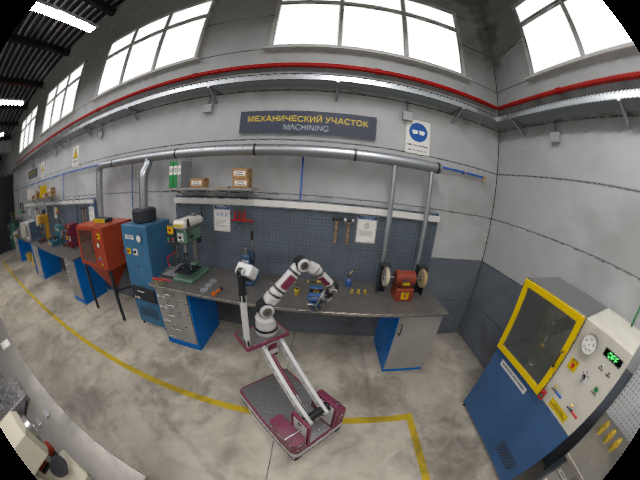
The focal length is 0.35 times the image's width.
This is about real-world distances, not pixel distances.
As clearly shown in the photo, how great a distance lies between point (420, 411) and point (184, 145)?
3963 millimetres

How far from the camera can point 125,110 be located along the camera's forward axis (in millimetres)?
1911

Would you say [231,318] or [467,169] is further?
[231,318]

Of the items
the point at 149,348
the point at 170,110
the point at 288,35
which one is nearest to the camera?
the point at 288,35

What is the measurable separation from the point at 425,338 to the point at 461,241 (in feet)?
4.285

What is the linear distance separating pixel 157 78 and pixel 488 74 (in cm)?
459.6

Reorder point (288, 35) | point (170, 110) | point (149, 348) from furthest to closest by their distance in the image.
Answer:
point (170, 110)
point (149, 348)
point (288, 35)

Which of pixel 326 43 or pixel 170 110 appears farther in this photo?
pixel 170 110

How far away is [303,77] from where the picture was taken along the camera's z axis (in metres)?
1.811

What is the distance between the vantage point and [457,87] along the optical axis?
1946 millimetres

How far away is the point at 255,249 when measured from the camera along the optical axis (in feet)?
8.216

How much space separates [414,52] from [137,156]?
3662mm

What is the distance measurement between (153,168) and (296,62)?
2.244m

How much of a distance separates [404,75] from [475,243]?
225.3 centimetres

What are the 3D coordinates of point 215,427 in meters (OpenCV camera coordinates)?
(-0.905, 1.624, 1.301)

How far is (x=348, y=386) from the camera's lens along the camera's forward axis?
198.0 centimetres

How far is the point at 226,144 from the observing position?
2.241 meters

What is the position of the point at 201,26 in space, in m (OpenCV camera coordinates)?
(-1.633, -2.941, 1.744)

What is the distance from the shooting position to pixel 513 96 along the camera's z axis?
1.608 meters

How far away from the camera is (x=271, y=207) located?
2373 millimetres

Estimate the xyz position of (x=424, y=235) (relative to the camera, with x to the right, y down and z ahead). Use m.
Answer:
(1.130, -0.049, 2.237)

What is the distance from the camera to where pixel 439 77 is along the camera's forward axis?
1.932 m
